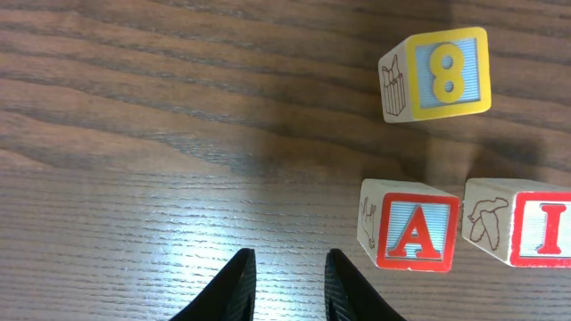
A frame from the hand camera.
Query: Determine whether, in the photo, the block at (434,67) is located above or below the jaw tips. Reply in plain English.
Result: The block at (434,67) appears above the jaw tips in the photo.
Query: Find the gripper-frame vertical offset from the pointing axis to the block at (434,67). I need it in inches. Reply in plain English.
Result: The up/down move of the end effector in its own frame that lines it up with the block at (434,67) is 2.2 inches up.
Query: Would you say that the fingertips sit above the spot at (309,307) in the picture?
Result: Yes.
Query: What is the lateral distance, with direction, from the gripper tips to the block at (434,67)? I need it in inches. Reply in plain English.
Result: With respect to the gripper tips, the lateral displacement of the block at (434,67) is 2.1 inches to the right.
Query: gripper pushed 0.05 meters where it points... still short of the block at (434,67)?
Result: No
